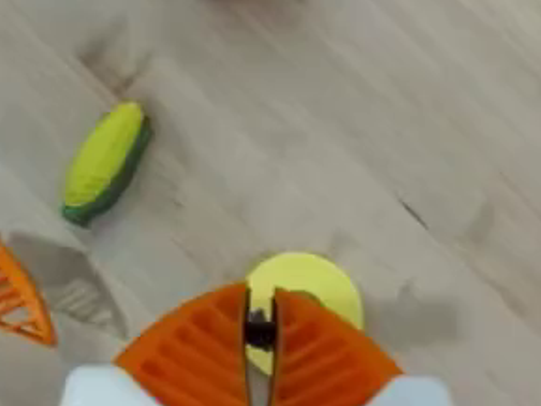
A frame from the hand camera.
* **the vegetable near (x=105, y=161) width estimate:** 4 centimeters.
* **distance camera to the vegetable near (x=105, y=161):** 45 centimeters.
